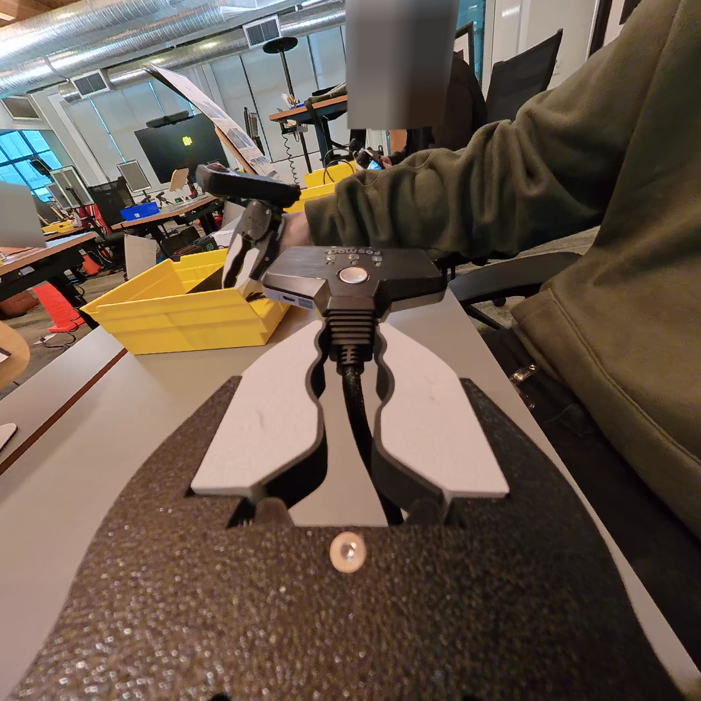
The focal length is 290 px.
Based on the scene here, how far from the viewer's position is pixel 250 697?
3.6 cm

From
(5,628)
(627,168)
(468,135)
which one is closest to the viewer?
(5,628)

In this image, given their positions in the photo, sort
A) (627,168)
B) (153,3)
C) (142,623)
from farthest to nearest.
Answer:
(153,3), (627,168), (142,623)

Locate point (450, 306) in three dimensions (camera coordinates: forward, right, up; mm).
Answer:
(432, 147, 65)

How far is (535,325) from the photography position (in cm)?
32.6

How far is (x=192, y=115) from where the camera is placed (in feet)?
16.250

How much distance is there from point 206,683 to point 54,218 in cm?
635.1

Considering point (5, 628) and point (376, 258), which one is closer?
point (376, 258)

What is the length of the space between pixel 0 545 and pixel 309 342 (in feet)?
1.266

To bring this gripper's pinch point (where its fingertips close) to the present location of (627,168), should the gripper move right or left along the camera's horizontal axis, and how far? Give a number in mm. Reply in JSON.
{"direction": "right", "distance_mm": 255}

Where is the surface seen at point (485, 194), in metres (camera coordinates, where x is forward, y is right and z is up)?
(0.383, 0.176, 0.203)

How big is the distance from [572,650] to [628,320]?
0.288 metres

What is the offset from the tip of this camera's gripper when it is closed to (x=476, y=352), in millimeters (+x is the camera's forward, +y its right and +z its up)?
(197, 146, -13)

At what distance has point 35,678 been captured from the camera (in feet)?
0.131

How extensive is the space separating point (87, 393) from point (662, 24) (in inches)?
29.93

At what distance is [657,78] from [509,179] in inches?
5.77

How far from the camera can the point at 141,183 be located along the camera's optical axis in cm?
367.9

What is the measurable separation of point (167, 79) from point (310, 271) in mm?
1267

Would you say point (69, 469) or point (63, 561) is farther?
point (69, 469)

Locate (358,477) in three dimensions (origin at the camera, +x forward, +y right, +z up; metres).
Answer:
(0.248, 0.007, -0.107)

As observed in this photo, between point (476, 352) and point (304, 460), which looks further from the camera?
point (476, 352)

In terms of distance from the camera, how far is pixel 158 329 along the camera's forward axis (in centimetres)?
46.0

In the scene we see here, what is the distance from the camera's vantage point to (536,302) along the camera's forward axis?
1.099 feet

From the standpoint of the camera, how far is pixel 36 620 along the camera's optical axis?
21.1 cm

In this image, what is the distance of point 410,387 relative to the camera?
0.089 metres

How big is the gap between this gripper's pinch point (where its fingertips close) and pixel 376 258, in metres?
0.048

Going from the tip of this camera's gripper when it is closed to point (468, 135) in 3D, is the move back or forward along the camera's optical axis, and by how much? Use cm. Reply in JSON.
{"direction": "forward", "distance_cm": 72.2}
